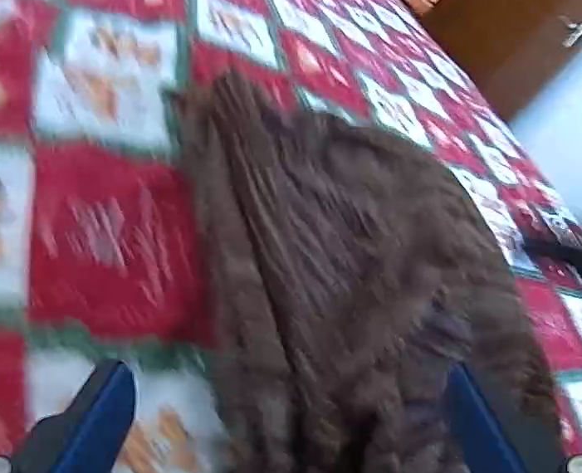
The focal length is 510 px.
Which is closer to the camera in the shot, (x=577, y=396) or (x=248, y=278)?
(x=248, y=278)

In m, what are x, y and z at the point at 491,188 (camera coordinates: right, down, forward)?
(0.224, -0.053, 0.535)

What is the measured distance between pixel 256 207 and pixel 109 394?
0.418ft

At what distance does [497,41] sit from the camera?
7.917 ft

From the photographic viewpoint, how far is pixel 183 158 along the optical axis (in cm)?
25.0

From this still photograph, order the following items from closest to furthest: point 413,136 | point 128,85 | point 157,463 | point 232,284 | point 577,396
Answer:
point 157,463 < point 232,284 < point 128,85 < point 577,396 < point 413,136

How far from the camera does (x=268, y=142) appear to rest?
25.0 centimetres

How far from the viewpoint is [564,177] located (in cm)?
212.0

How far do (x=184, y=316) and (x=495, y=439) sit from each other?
0.129m

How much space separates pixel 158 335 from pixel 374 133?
19.2 cm

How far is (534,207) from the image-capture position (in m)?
0.596

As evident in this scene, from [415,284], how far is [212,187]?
101 mm

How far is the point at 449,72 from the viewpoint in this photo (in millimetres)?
853

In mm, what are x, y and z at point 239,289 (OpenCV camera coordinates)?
(-19, 19, 186)

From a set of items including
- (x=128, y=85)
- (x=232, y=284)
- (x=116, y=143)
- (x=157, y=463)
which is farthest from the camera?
(x=128, y=85)

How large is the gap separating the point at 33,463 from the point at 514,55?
8.955 feet

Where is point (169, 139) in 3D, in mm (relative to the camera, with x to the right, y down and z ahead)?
(-62, -50, 254)

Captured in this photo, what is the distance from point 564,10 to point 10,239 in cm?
267.2

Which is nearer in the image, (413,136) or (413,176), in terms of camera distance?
(413,176)

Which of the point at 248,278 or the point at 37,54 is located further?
the point at 37,54

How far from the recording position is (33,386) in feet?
0.447

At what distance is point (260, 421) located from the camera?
0.155 meters

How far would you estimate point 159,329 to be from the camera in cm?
17.8
